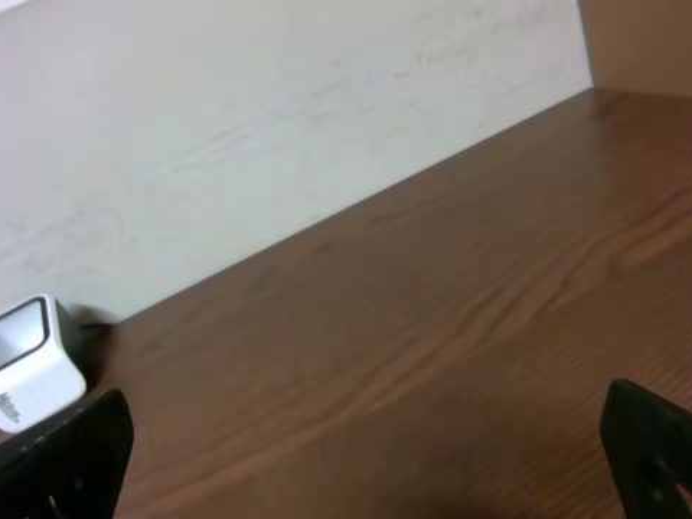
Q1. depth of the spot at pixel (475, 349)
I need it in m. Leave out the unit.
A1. 0.333

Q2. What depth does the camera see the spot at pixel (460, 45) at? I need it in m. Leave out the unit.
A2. 0.589

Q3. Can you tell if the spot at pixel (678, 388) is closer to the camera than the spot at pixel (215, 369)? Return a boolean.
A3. True

